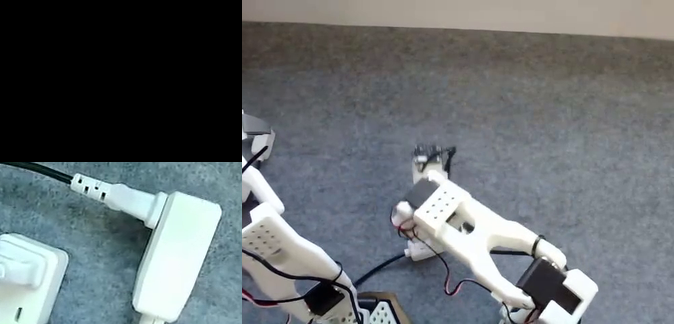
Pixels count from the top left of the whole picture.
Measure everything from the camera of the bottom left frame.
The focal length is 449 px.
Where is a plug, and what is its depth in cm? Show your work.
Position in the image: (177, 251)
Endpoints: (144, 256), (199, 272)
Size in pixels = √((199 − 144)² + (272 − 256)²) = 57 px
Physical size ≈ 2.1 cm
Depth = focal length × physical size / size in pixels = 449 × 2.1 / 57 = 16.5 cm
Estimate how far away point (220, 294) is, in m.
0.190
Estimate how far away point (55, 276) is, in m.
0.190
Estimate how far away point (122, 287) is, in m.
0.198
